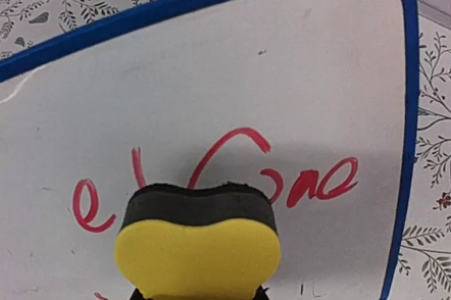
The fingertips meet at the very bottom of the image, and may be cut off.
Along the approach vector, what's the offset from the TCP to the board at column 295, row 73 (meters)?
0.026
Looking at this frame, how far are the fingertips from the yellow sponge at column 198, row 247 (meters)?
0.032
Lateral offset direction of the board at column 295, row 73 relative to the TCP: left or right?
right
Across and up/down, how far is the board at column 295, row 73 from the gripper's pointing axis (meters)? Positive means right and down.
[0.026, -0.057]
